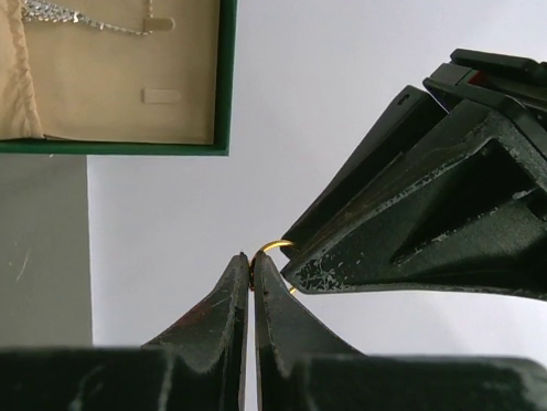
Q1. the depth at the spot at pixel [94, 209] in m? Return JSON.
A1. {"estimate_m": 0.674}

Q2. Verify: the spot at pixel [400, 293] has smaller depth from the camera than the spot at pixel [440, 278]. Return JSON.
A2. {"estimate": false}

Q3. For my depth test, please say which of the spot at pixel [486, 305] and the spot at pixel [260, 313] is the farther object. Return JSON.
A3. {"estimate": "spot at pixel [486, 305]"}

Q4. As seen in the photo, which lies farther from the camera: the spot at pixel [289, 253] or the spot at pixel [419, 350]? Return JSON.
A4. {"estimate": "spot at pixel [419, 350]"}

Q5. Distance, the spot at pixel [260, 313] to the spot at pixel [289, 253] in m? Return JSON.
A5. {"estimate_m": 0.065}

